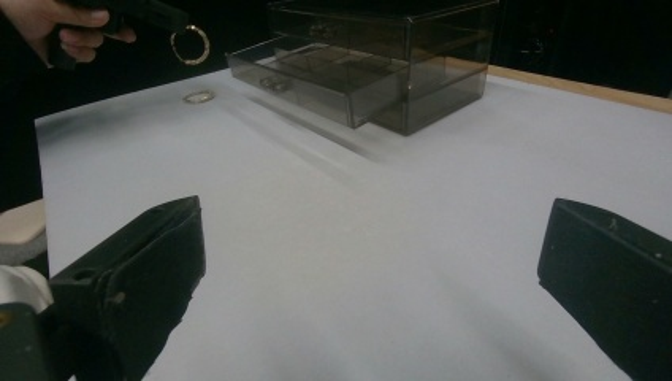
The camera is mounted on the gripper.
- true distance the surface at (132, 102) to the surface at (534, 103): 0.517 meters.
- the surface at (463, 224) z distance from camera: 0.232 meters.
- dist the surface at (64, 99) to the surface at (606, 96): 0.713 meters.
